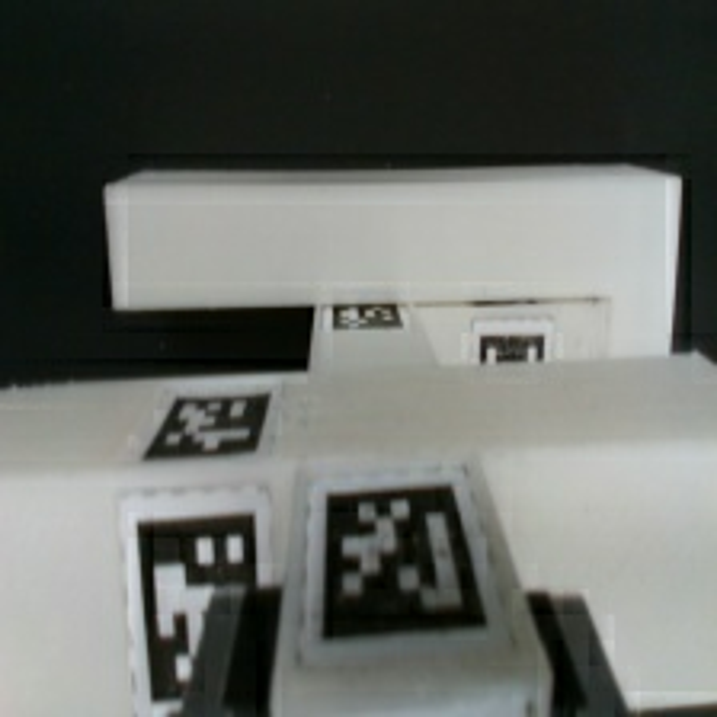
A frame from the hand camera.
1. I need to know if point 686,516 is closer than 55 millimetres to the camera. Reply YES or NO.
NO
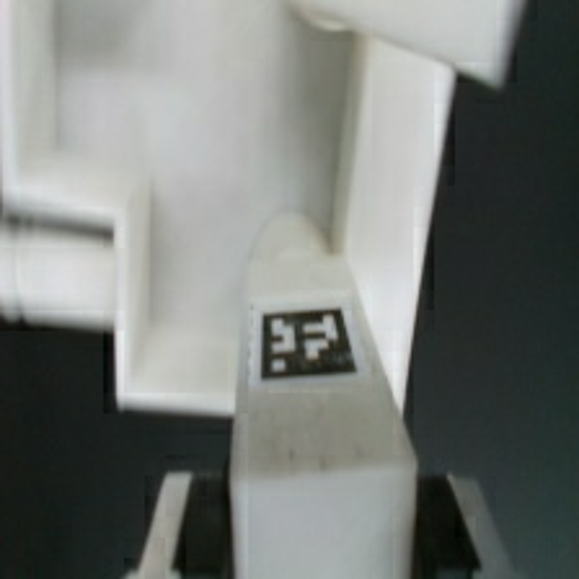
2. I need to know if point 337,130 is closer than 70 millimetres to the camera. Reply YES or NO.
NO
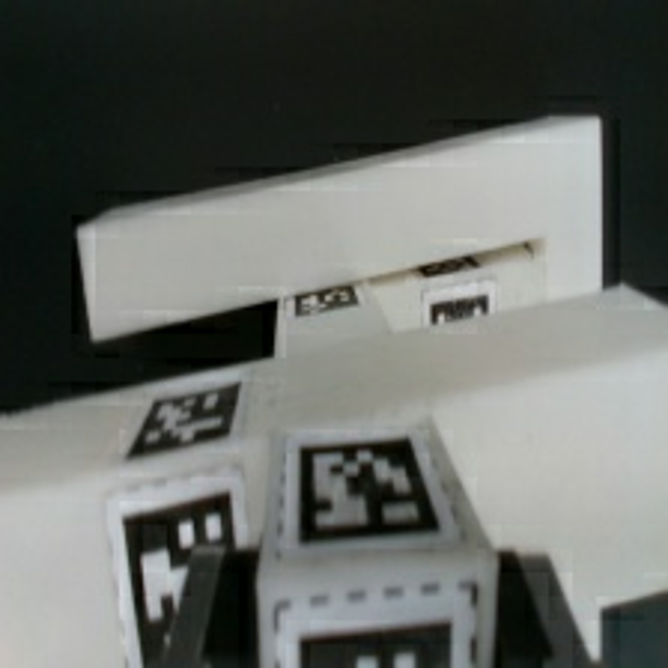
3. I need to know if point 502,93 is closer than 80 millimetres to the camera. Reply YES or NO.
NO
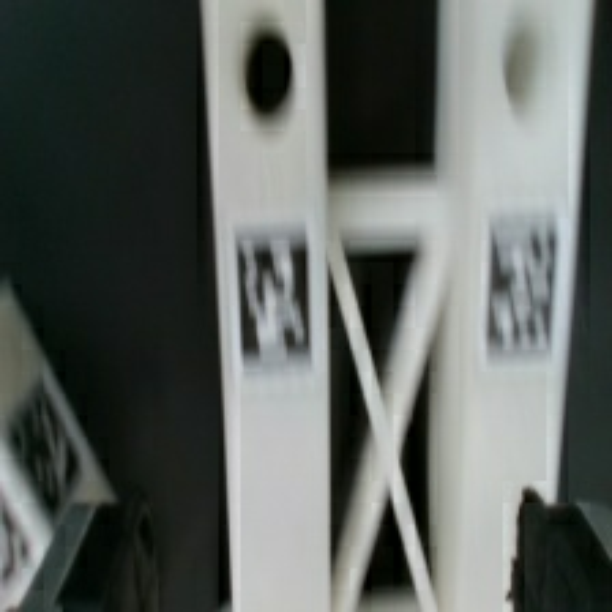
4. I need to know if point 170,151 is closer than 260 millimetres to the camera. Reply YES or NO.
YES
